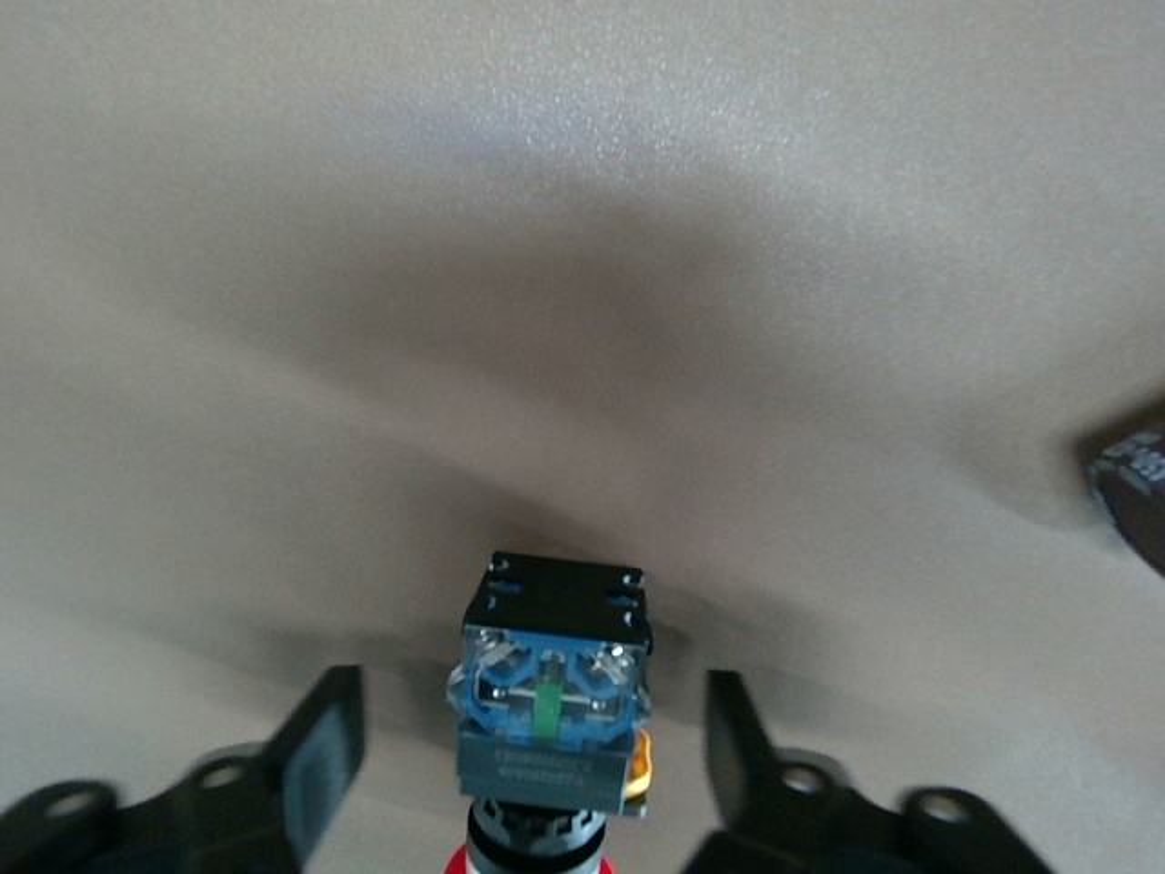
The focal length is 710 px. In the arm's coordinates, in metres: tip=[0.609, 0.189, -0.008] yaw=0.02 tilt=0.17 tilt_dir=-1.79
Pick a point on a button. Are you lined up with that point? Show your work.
Button: at (547, 701)
Going straight down, the gripper lands at: (540, 696)
Offset right in the image ≈ 0.004 m
Offset up in the image ≈ 0.023 m
Image right, in the arm's axes = (cos(yaw), sin(yaw)) = (cos(0.02), sin(0.02)) = (1.000, 0.020)
Image up, in the arm's axes = (-sin(yaw), cos(yaw)) = (-0.020, 1.000)
Move = offset right × image right + offset up × image up = 0.004 × (1.000, 0.020) + 0.023 × (-0.020, 1.000) = (0.004, 0.023) m
Goal = tip + move = (0.609, 0.189) + (0.004, 0.023) = (0.613, 0.212) m
Distance to move = √(0.004² + 0.023²) = 0.023 m
Lined up (within 0.02 m)? 0.023 ≥ 0.02, so no
